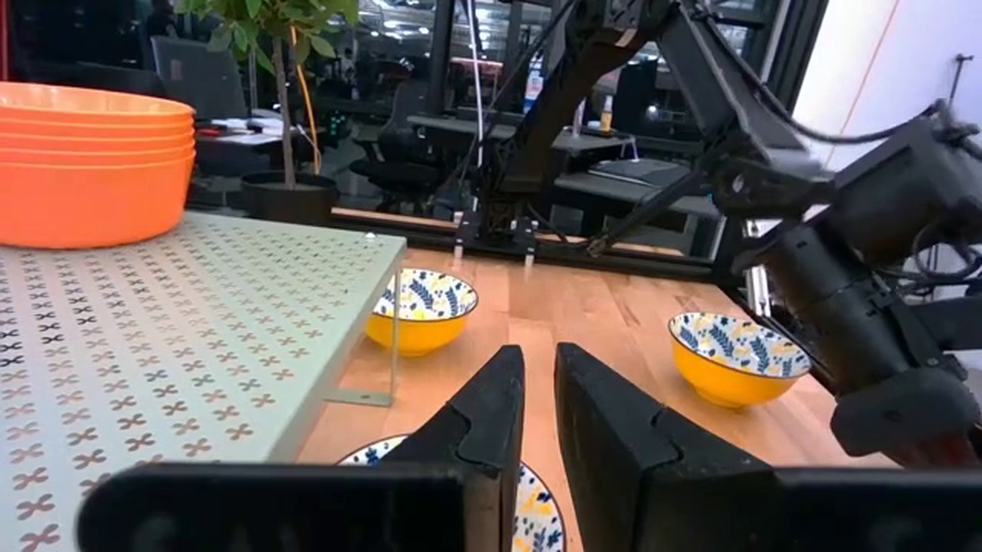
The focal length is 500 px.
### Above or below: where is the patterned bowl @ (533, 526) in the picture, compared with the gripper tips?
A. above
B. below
B

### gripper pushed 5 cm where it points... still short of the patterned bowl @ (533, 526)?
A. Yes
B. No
A

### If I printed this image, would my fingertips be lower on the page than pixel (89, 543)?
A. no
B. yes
A

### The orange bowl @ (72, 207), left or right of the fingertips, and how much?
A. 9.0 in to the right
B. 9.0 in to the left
B

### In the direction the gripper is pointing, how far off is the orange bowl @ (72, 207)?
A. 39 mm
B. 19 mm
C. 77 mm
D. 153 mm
D

